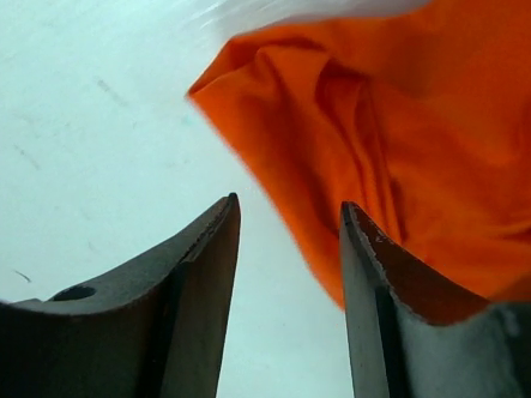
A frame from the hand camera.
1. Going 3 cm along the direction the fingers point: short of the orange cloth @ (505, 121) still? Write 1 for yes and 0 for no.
1
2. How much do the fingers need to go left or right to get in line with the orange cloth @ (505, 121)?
Right: 0.081 m.
